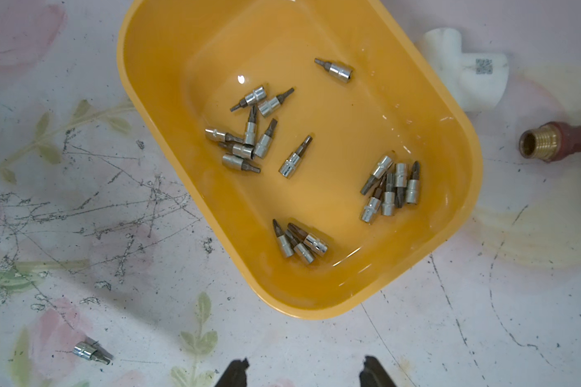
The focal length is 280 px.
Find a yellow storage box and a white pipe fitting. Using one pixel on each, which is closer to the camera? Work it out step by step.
Yellow storage box: at (251, 38), depth ≈ 24.4 cm
White pipe fitting: at (464, 76), depth ≈ 19.2 cm
Depths: 19.2 < 24.4
Closer: white pipe fitting
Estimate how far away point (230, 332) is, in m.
0.246
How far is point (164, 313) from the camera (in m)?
0.254
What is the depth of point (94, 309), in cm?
26.2
